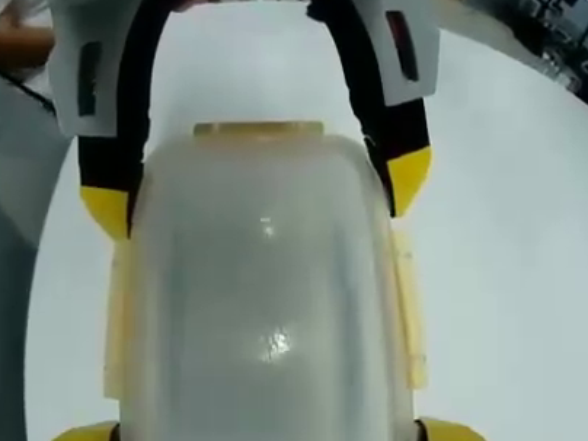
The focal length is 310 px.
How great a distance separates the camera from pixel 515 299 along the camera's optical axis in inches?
7.61

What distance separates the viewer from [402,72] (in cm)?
9.1

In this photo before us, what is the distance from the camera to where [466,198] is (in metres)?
0.231

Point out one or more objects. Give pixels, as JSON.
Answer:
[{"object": "side latches", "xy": [412, 313]}]

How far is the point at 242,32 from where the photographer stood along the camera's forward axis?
1.063ft

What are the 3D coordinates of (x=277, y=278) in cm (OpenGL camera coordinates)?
(-0.8, -2.8, -14.4)

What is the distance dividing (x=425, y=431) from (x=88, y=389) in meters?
0.183

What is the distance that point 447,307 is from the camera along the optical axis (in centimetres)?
18.4

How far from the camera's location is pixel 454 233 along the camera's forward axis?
0.696ft

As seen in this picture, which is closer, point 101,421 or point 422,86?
point 422,86

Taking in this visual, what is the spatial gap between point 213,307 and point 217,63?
10.18 inches

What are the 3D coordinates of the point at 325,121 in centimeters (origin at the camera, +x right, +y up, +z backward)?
(2.7, 8.4, -25.0)

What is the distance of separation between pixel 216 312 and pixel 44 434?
0.511ft

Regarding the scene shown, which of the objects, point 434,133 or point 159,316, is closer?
point 159,316

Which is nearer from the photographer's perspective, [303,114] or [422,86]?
[422,86]

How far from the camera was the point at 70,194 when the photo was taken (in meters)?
0.197

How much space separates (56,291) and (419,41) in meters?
0.239

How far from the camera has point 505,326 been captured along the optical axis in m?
0.181
